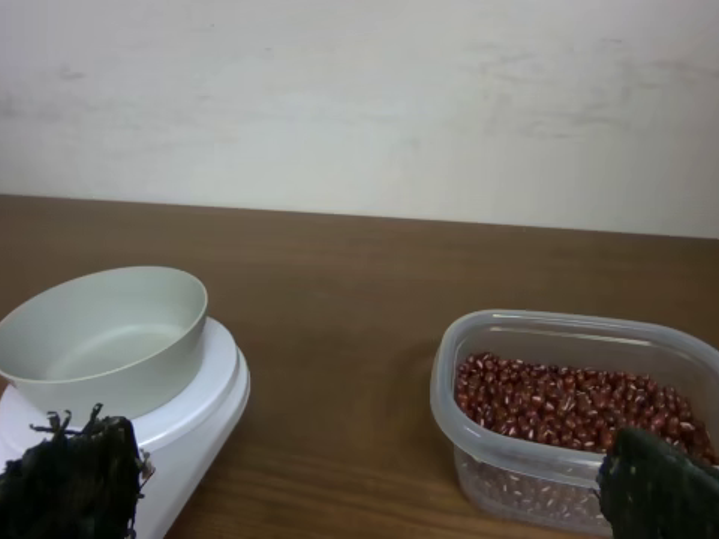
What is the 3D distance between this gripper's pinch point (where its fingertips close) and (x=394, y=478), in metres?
0.216

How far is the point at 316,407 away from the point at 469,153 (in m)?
0.366

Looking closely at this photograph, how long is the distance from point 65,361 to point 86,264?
0.832 ft

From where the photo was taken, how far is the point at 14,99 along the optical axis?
673mm

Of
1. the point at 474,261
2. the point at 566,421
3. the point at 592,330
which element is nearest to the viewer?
the point at 566,421

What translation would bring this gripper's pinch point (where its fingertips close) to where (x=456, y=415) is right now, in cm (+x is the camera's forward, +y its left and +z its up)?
(13.8, -4.3, -3.6)

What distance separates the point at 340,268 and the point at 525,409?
0.289 meters

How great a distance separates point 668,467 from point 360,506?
0.750 feet

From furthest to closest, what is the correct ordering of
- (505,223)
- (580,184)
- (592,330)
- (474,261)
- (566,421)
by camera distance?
1. (505,223)
2. (580,184)
3. (474,261)
4. (592,330)
5. (566,421)

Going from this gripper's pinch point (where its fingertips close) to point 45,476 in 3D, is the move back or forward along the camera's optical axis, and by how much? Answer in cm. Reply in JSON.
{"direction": "back", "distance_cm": 2.1}

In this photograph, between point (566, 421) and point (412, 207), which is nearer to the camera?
point (566, 421)

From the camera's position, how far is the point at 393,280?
494 millimetres

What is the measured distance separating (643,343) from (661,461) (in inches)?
9.54

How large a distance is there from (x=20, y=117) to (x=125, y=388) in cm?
61.2

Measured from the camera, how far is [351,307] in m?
0.452

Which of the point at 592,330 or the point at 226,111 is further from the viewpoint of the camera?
the point at 226,111

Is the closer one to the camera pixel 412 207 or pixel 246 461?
pixel 246 461

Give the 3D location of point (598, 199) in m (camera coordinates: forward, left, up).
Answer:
(0.566, -0.284, 0.083)

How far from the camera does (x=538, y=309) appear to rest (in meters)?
0.439

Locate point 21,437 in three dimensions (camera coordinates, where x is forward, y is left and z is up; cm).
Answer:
(28.4, 19.3, -9.7)

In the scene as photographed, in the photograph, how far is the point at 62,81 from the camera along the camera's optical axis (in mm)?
645

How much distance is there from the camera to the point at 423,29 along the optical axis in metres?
0.521

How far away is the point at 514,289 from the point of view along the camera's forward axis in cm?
47.2

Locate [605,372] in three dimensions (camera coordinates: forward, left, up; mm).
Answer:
(295, -153, -64)

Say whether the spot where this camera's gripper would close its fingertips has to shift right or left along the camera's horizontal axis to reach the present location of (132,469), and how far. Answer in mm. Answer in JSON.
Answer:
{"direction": "left", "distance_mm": 50}

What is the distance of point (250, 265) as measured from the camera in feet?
1.736

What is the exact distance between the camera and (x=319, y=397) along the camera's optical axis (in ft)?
1.156
